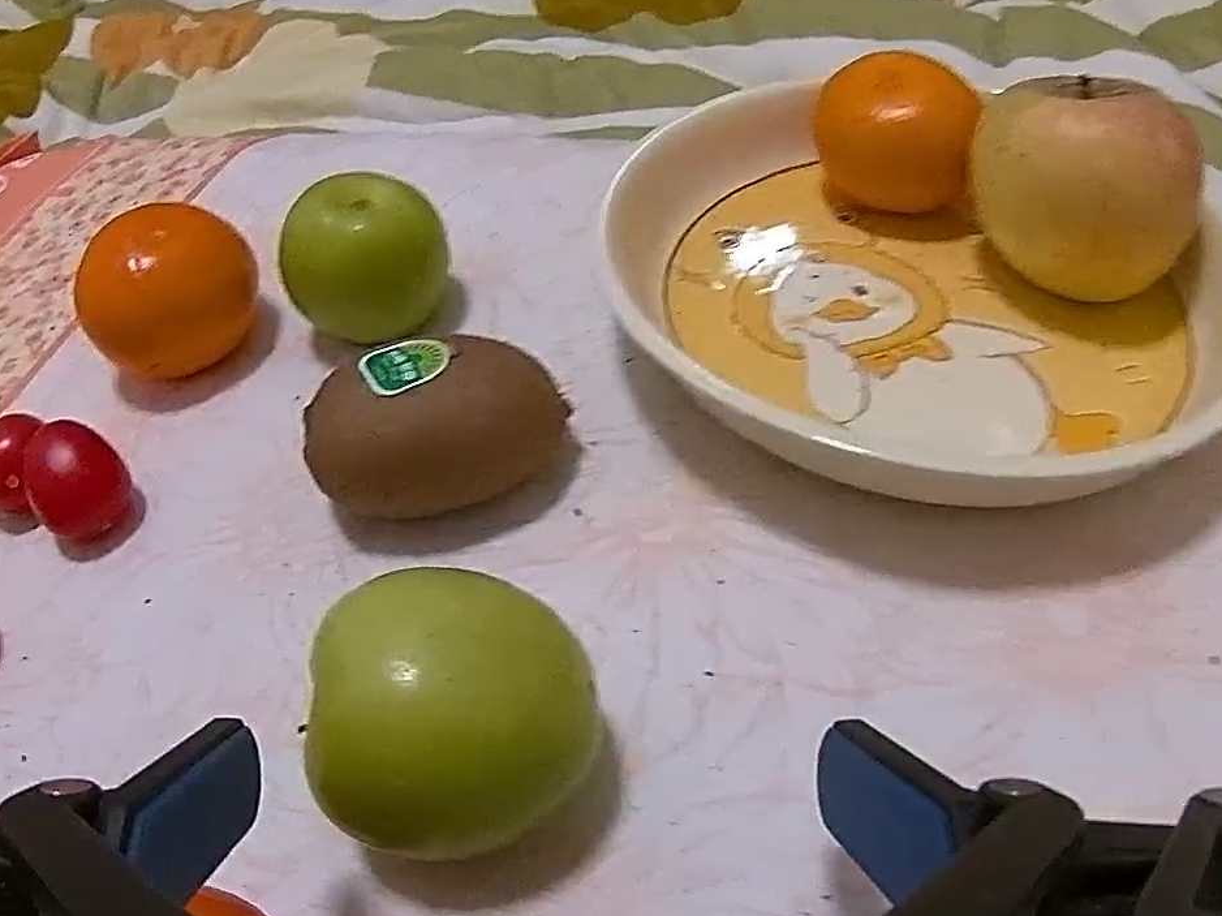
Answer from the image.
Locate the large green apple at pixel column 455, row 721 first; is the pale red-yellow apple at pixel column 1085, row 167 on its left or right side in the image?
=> Right
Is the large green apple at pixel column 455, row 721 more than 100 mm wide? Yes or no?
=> No
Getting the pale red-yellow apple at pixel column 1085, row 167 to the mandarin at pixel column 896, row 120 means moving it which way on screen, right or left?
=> Left
